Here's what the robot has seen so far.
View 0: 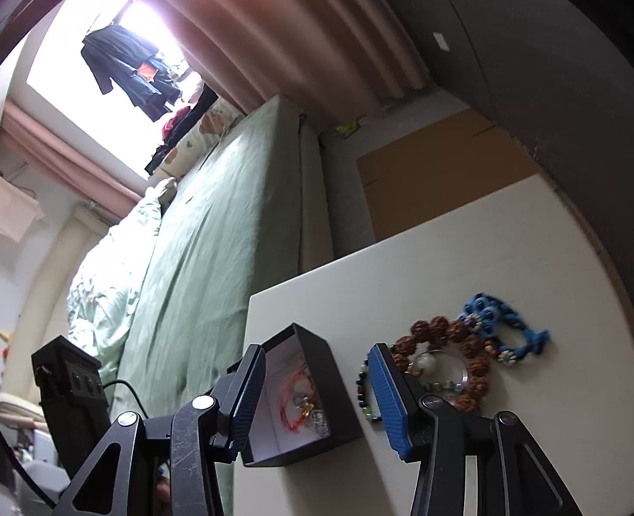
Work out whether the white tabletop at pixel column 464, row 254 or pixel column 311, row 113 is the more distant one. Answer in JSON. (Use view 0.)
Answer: {"value": "pixel column 311, row 113"}
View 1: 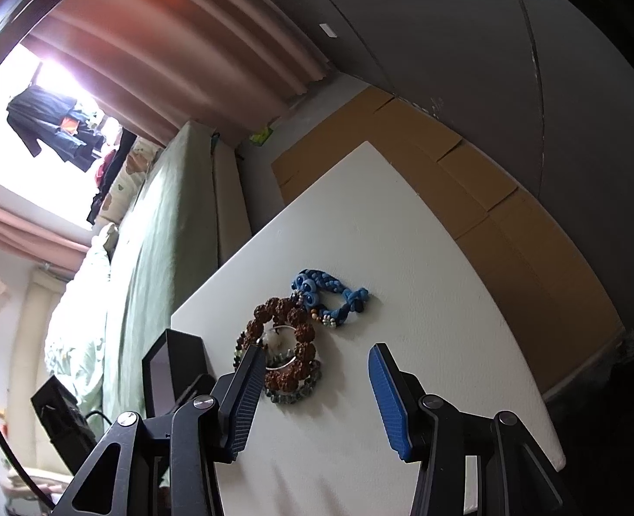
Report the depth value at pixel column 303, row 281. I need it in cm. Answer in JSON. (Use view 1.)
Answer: {"value_cm": 25.4}
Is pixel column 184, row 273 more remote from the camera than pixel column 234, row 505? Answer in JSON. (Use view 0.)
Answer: {"value": true}
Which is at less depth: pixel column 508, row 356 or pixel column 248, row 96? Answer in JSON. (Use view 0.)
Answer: {"value": "pixel column 508, row 356"}
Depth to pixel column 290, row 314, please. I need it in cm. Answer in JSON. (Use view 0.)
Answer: {"value_cm": 34.0}
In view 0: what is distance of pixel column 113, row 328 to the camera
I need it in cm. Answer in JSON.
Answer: {"value_cm": 76.9}
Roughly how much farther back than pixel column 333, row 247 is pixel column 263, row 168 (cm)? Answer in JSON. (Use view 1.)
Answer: {"value_cm": 109.6}
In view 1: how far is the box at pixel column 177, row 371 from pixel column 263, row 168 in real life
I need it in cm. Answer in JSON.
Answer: {"value_cm": 125.2}
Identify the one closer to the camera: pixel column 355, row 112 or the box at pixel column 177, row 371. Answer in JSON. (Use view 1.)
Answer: {"value": "box at pixel column 177, row 371"}
